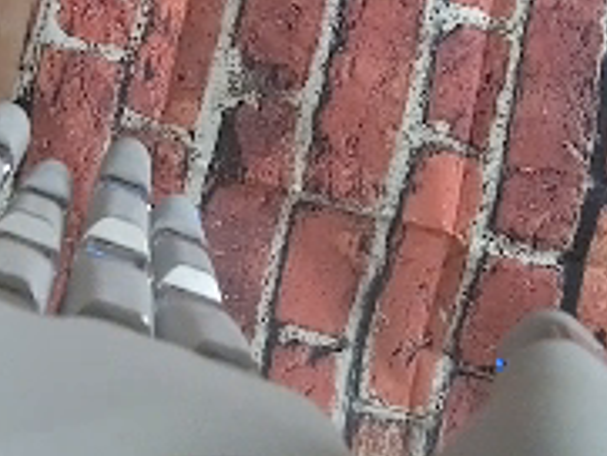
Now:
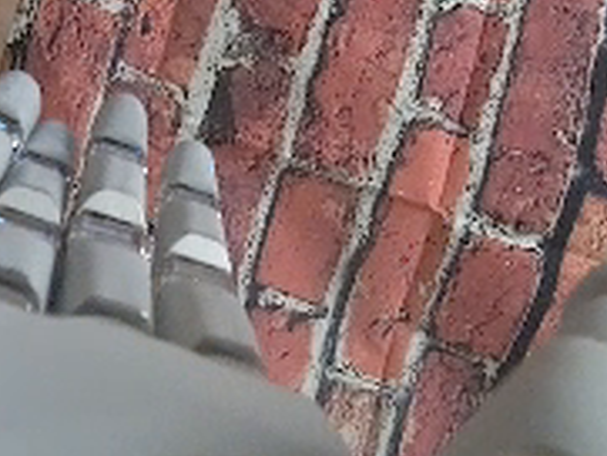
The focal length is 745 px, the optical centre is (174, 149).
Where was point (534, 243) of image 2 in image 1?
[553, 259]
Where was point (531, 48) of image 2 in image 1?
[535, 64]
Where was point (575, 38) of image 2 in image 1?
[578, 50]
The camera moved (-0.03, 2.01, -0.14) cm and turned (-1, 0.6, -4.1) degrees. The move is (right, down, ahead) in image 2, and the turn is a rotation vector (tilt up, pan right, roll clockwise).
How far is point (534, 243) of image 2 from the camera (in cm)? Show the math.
Match in image 1: (553, 259)
Lens distortion: small, but non-square pixels can throw off triangulation
Depth by eye ≈ 54.7 cm
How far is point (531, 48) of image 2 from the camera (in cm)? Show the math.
Match in image 1: (535, 64)
Lens distortion: small, but non-square pixels can throw off triangulation
Depth by eye ≈ 55.6 cm
